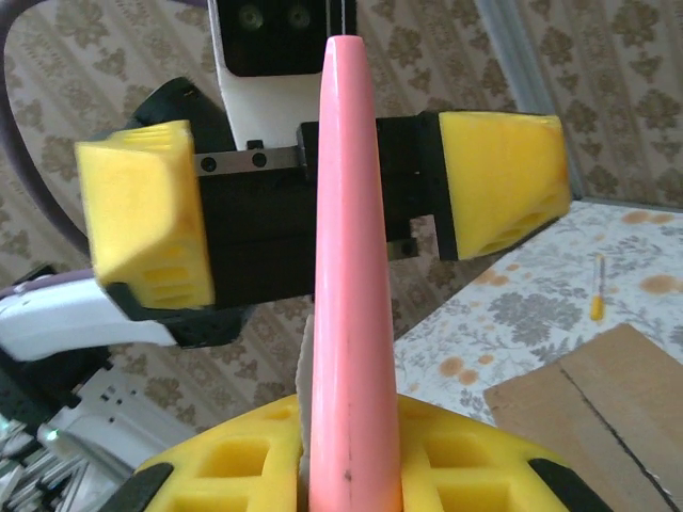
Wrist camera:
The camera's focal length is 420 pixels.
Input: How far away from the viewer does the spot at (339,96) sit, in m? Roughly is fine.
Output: 0.08m
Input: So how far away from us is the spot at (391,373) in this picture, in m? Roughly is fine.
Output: 0.06m
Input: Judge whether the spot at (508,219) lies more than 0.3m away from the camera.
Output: no
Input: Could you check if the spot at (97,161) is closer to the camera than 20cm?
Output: yes
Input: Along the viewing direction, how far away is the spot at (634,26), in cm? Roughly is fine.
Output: 58cm
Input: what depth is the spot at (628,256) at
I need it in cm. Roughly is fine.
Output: 64cm
